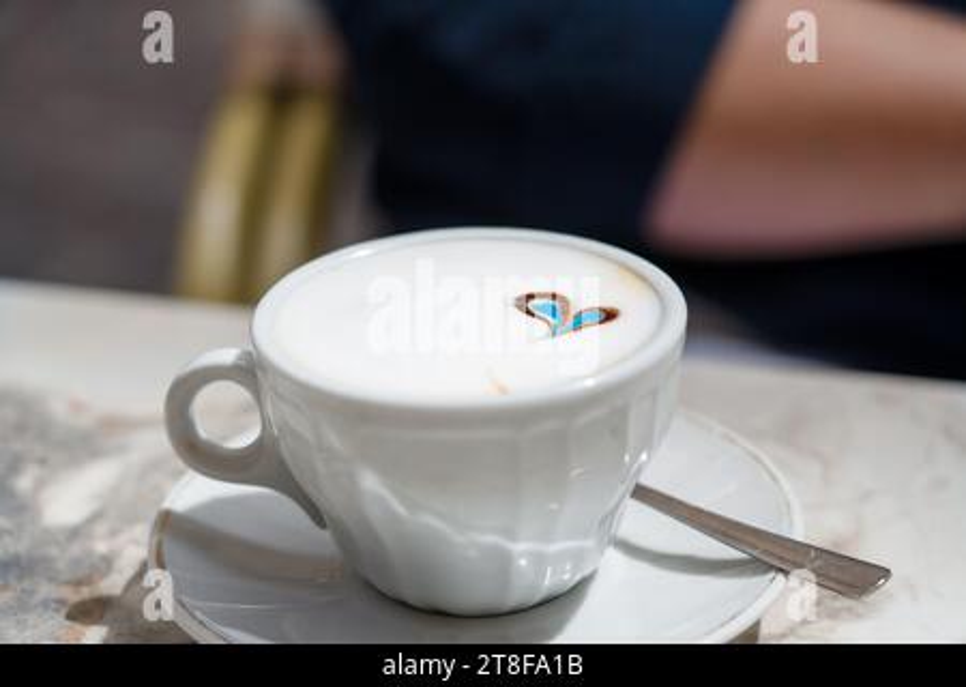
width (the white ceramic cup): 4.0 inches
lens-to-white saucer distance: 16.3 inches
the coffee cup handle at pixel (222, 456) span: 1.9 inches
